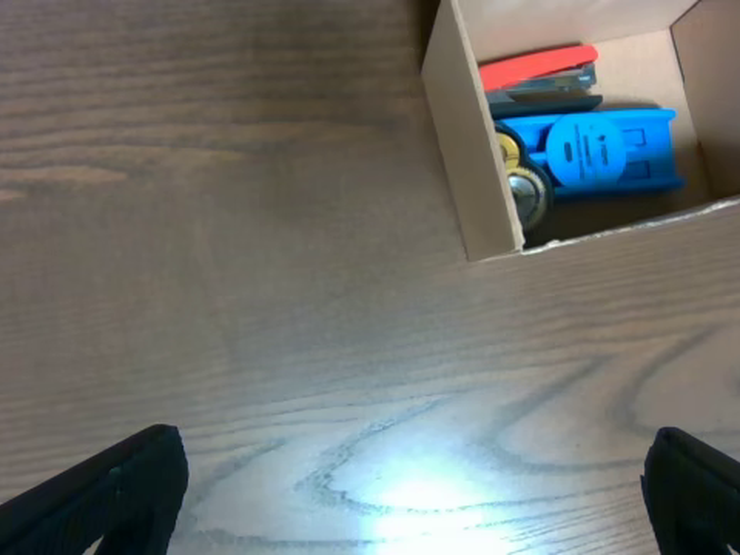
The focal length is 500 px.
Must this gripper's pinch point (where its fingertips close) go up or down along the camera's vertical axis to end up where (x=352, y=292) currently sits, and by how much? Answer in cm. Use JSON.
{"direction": "up", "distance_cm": 2.4}

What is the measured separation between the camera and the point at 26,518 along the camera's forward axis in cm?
6.4

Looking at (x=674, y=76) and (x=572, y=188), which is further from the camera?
(x=674, y=76)

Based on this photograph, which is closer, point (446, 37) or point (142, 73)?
point (446, 37)

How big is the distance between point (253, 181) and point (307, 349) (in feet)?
0.37

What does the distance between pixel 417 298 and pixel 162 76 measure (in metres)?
0.21

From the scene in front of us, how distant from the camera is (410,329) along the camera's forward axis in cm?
32.3

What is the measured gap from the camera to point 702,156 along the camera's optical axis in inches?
13.25

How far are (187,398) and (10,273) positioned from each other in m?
0.13

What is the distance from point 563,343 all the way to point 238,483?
0.744 feet

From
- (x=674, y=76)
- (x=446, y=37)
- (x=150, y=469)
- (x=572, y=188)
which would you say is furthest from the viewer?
(x=674, y=76)

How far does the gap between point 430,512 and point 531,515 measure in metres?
0.07

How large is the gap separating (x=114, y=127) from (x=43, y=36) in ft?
0.23

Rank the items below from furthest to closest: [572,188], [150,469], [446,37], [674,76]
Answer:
[674,76] → [572,188] → [446,37] → [150,469]

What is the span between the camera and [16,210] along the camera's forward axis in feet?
1.05

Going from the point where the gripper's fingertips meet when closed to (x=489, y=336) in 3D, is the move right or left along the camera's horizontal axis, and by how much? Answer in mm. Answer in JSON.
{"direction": "right", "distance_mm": 72}

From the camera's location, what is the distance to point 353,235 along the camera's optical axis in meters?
0.33

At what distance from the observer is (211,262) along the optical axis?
1.054ft

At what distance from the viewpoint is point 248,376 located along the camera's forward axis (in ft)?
1.04

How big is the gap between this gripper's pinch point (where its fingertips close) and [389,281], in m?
0.23

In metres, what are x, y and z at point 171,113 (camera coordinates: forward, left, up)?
(0.326, 0.124, 0.104)

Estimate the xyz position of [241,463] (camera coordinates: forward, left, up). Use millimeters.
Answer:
(315, 79, -115)

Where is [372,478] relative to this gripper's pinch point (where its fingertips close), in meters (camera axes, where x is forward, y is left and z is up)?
(0.223, 0.005, -0.094)

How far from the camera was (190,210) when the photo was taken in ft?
1.06

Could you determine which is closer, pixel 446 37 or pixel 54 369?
pixel 446 37

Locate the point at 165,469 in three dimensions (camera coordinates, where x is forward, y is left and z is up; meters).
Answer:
(0.095, 0.038, -0.036)

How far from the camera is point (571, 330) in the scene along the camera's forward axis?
327 mm
